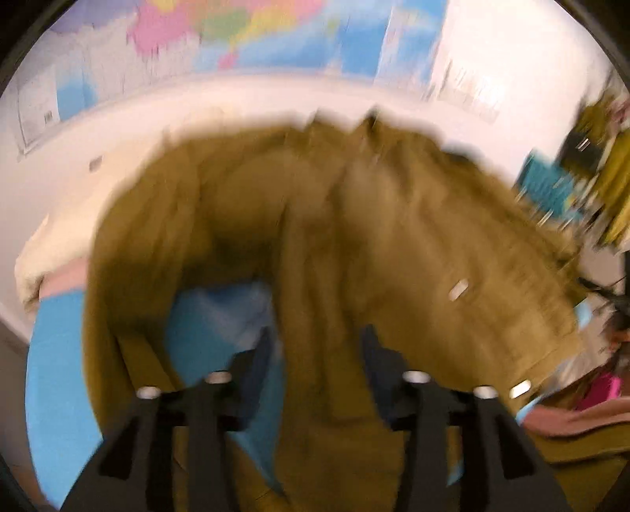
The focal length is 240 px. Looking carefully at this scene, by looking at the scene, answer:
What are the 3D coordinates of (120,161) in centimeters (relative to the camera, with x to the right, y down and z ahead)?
(-25.4, -14.4, 21.6)

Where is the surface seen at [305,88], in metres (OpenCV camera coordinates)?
(-0.016, -0.303, 0.320)

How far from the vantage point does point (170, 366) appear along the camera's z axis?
14.7 cm

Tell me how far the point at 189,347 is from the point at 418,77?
55.6cm

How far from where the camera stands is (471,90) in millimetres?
355

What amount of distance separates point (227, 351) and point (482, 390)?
0.527 ft

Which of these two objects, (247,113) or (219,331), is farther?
(247,113)

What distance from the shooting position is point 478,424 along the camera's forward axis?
47mm

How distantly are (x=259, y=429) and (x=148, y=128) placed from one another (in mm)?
434

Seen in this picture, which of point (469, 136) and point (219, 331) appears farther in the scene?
point (469, 136)

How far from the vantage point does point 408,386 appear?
2.64 inches

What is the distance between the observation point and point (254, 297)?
0.196m

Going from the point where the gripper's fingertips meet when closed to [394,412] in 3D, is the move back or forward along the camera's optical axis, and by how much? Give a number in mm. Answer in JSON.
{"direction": "back", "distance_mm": 71}

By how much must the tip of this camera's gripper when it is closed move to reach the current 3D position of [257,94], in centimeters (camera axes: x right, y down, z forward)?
(-9.2, -31.8, 17.6)

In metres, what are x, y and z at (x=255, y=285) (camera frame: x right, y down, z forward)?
(-0.051, 0.011, 0.202)

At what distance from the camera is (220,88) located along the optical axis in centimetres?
27.7

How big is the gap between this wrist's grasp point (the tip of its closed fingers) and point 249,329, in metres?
0.070

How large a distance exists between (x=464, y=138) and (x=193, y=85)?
60.4 cm

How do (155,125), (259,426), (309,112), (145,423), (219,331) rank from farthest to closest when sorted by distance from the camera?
1. (309,112)
2. (155,125)
3. (219,331)
4. (259,426)
5. (145,423)

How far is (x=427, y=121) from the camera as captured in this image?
41.8 centimetres

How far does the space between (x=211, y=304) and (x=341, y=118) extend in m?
0.389

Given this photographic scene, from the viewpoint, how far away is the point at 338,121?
1.264ft

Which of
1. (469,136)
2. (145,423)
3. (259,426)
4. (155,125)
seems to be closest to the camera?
(145,423)

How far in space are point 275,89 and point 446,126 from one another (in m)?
0.394

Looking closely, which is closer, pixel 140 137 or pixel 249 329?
pixel 249 329

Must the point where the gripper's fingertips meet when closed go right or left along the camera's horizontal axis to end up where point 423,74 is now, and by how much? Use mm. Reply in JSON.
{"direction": "right", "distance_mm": 215}

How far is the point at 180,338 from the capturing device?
0.163 meters
